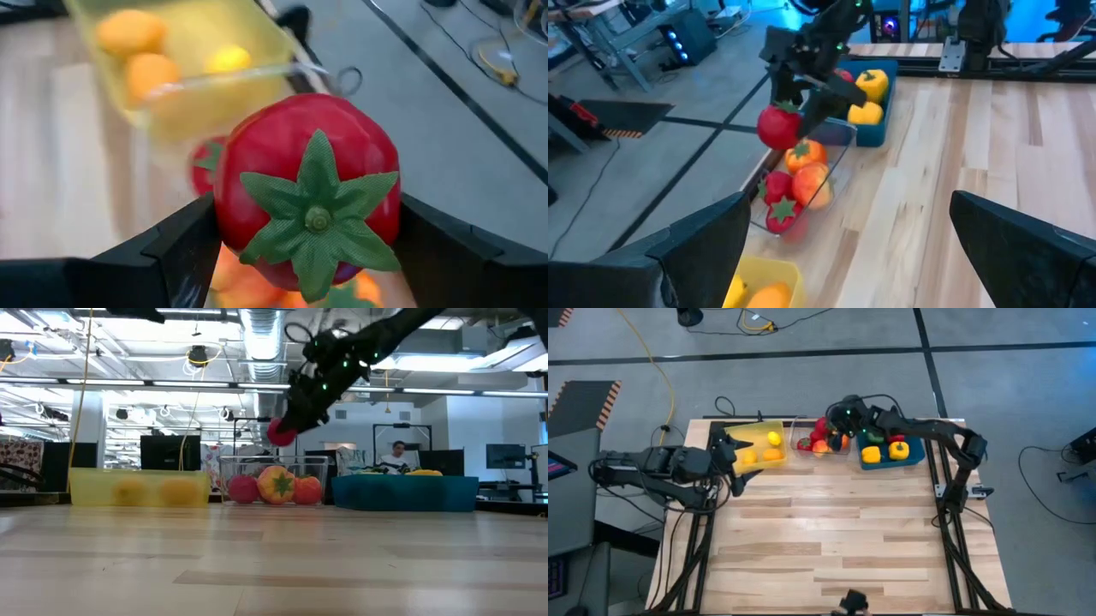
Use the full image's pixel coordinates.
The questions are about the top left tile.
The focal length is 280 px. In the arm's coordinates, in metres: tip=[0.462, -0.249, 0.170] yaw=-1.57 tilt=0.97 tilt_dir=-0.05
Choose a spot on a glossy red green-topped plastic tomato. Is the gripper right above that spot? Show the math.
Glossy red green-topped plastic tomato: pixel (306, 200)
Where the gripper would land: (304, 203)
Error right in the image ≈ -0.005 m
Error up in the image ≈ -0.013 m
Image right, in the arm's axes = (cos(yaw), sin(yaw)) = (cos(-1.57), sin(-1.57)) = (0.001, -1.000)
Image up, in the arm's axes = (-sin(yaw), cos(yaw)) = (1.000, 0.001)
Move = error right * image right + error up * image up = -0.005 * (0.001, -1.000) + (-0.013) * (1.000, 0.001) = (-0.013, 0.005) m
New position = tip + move = (0.462, -0.249) + (-0.013, 0.005) = (0.449, -0.244) m
Length of the move = sqrt((-0.013)^2 + 0.005^2) = 0.014 m
Lined up (within 0.02 m)? 0.014 < 0.02, so yes
